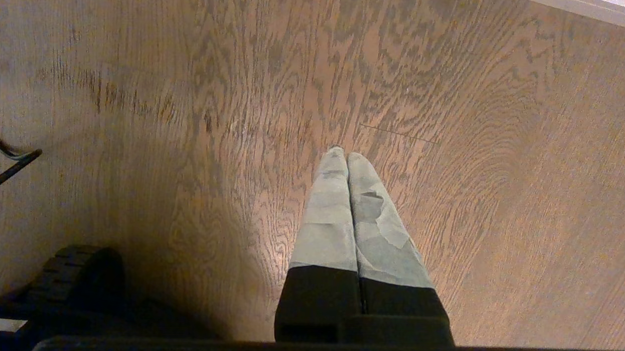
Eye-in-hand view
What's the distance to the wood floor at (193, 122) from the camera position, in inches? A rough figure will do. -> approximately 20in
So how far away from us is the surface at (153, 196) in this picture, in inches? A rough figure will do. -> approximately 21in
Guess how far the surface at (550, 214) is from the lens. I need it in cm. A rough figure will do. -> approximately 55cm
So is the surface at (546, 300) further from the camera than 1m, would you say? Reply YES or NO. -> NO
